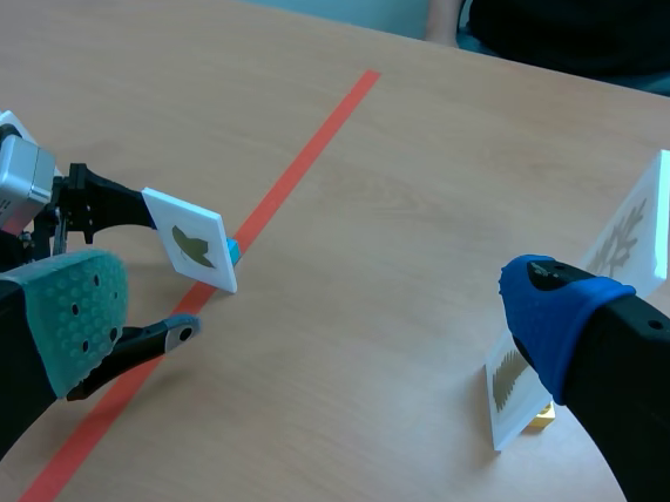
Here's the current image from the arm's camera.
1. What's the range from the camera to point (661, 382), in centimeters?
I'd estimate 6.6 cm.
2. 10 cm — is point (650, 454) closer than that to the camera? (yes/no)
Yes
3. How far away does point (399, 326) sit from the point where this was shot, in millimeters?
Roughly 368 mm.
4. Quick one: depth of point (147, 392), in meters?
Its depth is about 0.343 m.
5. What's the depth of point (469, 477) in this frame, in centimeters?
Looks like 30.0 cm.
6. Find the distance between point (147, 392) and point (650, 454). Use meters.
Looks like 0.341 m.
